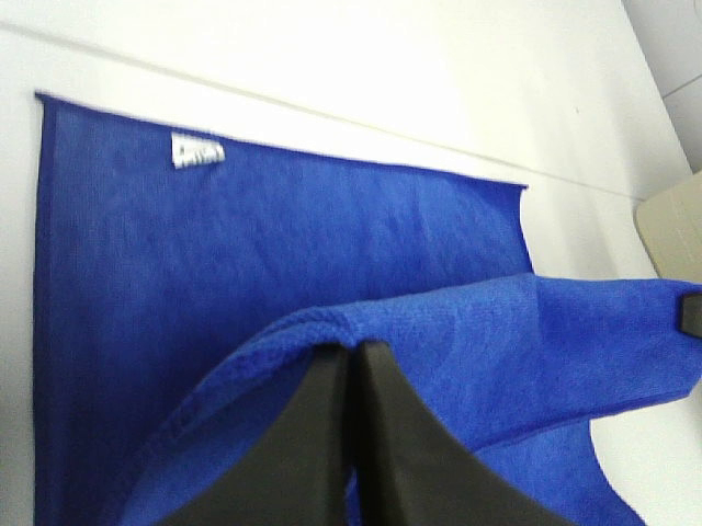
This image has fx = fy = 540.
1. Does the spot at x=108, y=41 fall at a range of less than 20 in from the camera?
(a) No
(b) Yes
b
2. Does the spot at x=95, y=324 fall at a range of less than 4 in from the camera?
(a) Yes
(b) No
b
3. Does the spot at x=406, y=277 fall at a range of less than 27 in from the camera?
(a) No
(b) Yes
b
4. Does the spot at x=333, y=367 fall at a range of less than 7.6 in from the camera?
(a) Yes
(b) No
a
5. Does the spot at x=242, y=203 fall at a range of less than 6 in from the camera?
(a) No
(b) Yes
a
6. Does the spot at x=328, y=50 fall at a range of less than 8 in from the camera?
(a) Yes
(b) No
b
